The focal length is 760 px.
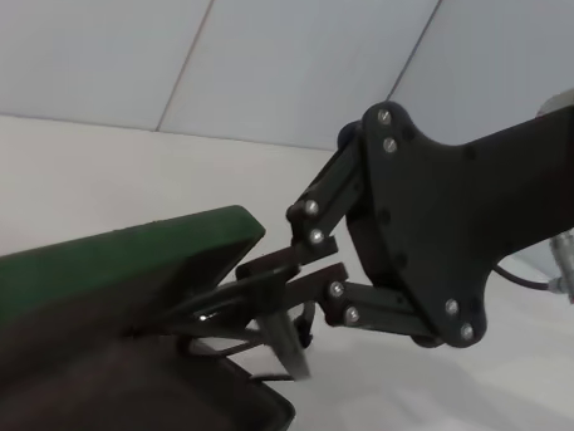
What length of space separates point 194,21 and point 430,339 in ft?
1.301

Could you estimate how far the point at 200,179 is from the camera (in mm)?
576

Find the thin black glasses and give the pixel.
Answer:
(216,308)

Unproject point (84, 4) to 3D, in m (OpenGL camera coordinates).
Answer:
(-0.130, 0.136, -0.501)

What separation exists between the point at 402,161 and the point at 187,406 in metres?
0.126

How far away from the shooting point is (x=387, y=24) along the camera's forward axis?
2.720ft

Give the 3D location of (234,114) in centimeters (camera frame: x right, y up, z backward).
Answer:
(-4.8, 9.1, -69.7)

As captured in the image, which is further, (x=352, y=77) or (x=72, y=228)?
(x=352, y=77)

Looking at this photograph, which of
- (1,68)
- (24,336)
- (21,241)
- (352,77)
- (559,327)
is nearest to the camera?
(24,336)

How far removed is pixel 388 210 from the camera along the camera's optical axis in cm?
24.9

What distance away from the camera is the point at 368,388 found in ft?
1.320

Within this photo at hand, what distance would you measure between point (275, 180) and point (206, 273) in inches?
15.13

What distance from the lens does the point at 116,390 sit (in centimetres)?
27.8

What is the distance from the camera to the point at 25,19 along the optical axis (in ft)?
1.551

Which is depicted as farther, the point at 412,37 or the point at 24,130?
the point at 412,37

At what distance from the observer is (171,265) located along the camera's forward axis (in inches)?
9.80

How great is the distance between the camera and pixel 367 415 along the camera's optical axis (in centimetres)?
37.6

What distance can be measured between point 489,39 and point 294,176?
30.9cm
